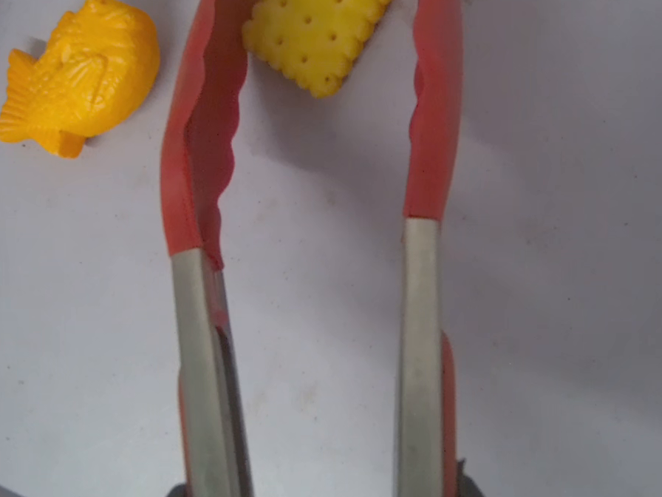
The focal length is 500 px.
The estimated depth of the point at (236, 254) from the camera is 6.1 in.
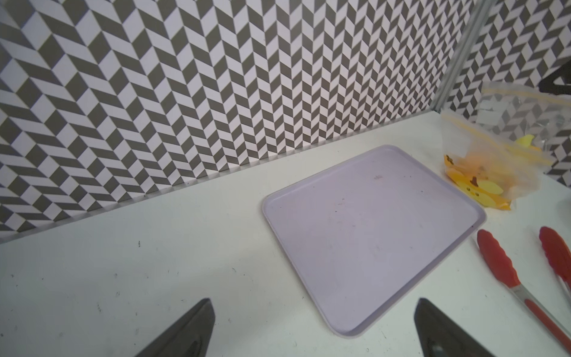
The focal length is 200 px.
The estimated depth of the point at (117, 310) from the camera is 11.6 in.
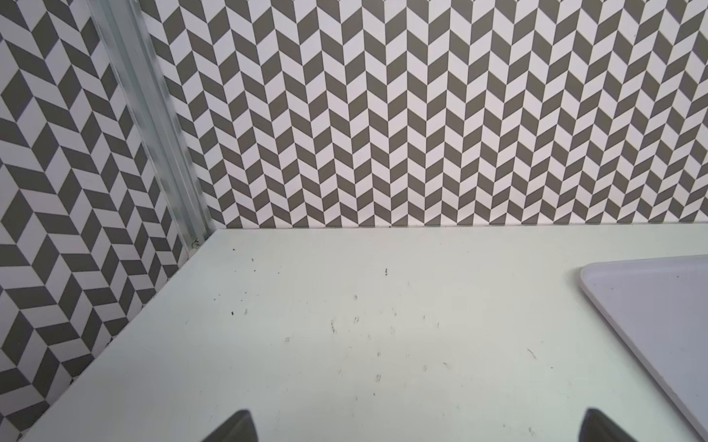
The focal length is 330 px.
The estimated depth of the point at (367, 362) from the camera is 10.5 in.
